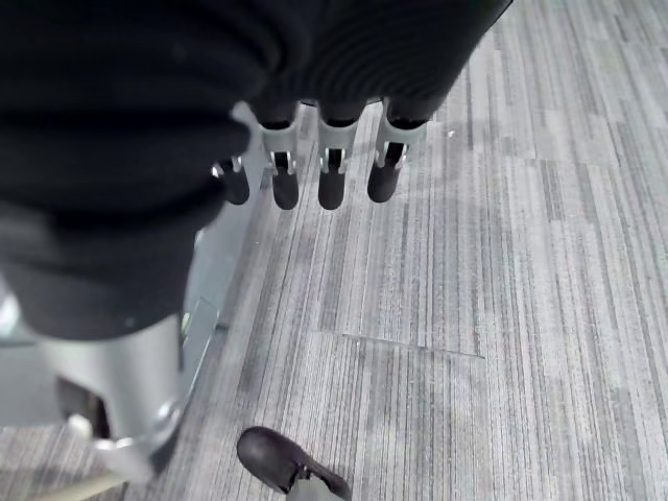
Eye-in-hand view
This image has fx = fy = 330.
Prompt: How much distance separates the camera from the surface at (477, 151)? Answer in a sentence.
Response: The depth is 72.3cm.

Prompt: How far away from the viewer does the surface at (243, 146) sit? Tell me briefly.
Response: 7.4cm.

Prompt: Is it the case that the surface at (532, 321) lies farther from the camera than the surface at (546, 145)? True or false?
Response: False

Prompt: Does the gap between the lens and the surface at (119, 286) exceed 14cm? True or false?
Response: False

Prompt: Given the surface at (504, 41) and the surface at (456, 317), return the one closer to the camera. Answer in a sentence.
Response: I'd say the surface at (456, 317).

Prompt: Can you measure the surface at (456, 317) to the surface at (243, 146)? Answer in a sentence.
Response: My estimate is 55.9cm.

